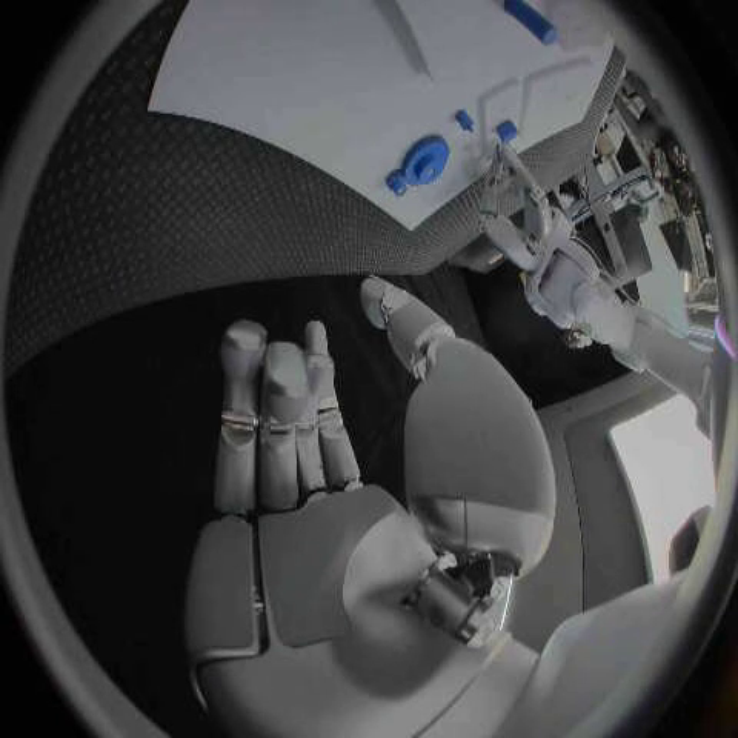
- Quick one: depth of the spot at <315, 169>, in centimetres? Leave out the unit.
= 15.8
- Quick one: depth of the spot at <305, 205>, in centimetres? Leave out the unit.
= 19.4
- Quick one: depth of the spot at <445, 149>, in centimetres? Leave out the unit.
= 17.1
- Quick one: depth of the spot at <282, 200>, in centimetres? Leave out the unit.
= 17.1
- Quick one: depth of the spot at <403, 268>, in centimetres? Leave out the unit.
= 56.1
